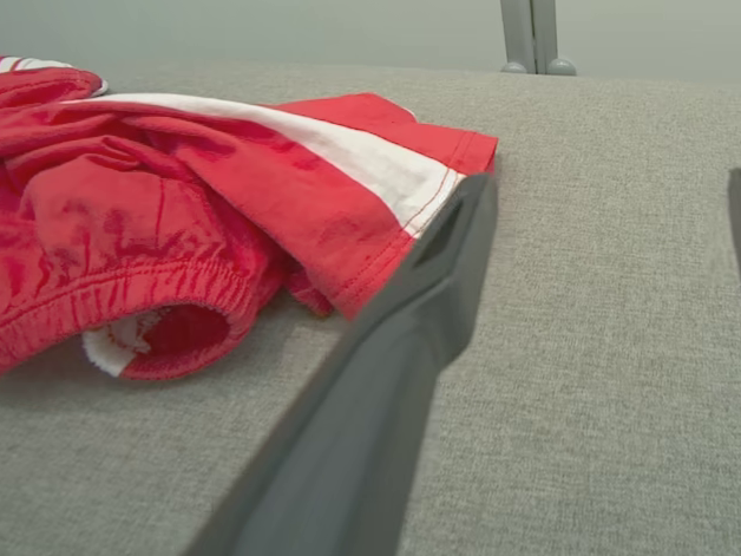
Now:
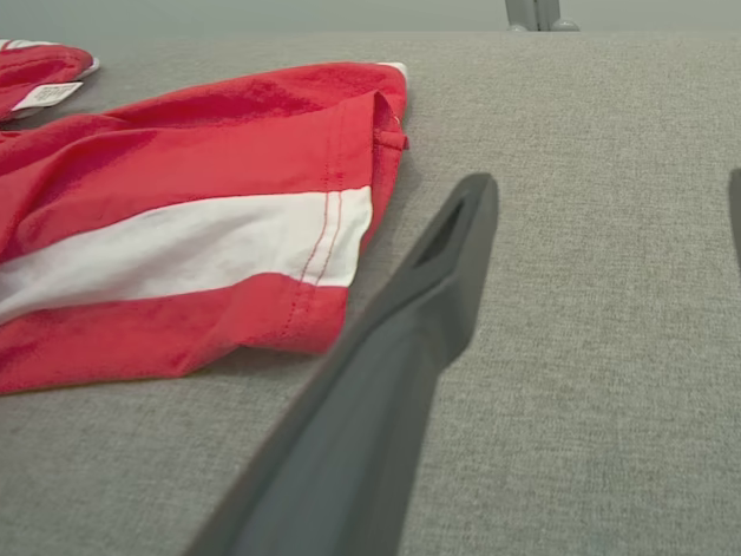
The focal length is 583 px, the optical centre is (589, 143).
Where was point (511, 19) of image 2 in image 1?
[509, 55]
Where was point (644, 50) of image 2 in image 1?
[635, 99]
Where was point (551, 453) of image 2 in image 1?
[526, 493]
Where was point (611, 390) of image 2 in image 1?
[586, 433]
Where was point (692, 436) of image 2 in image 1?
[659, 481]
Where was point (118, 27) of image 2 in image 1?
[122, 45]
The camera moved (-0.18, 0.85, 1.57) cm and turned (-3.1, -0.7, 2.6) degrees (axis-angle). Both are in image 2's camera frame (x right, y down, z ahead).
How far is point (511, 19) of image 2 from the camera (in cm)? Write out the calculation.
Same point in image 1: (509, 55)
Lens distortion: small
With the camera's turn undone = (509, 55) rotated by (3.1, 0.7, -2.6) degrees = (511, 26)
Parallax in y = 26 - 19 = 7 px, too small to triangulate
Depth by eye ≈ 78.9 cm
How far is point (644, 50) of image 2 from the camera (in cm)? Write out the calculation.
Same point in image 1: (635, 99)
Lens distortion: small
With the camera's turn undone = (635, 99) rotated by (3.1, 0.7, -2.6) degrees = (640, 65)
Parallax in y = 65 - 50 = 15 px
Pixels from centre = 65 - 143 = -78 px
Depth = (focal length * move down - pixels from centre * move ahead) / parallax = (583 * 0.85 - (-78) * 1.57) / 15 = (495.55 - (-122.46)) / 15 = 618.01 / 15 = 41.2 cm
